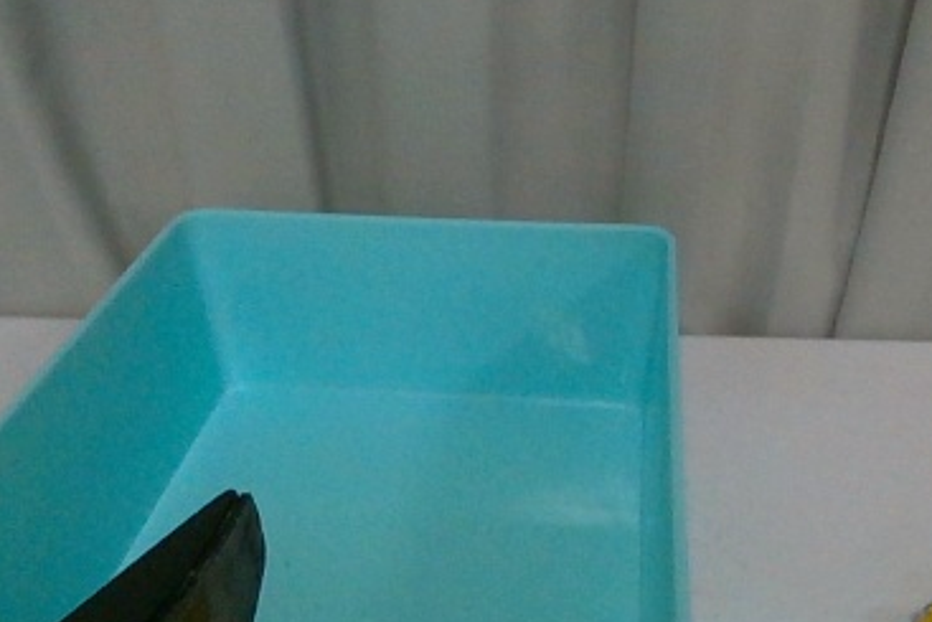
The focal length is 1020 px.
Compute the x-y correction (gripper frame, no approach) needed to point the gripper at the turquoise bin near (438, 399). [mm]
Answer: Move the gripper 73 mm left and 246 mm down.
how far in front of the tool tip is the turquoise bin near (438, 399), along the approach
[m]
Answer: It's 0.351 m.
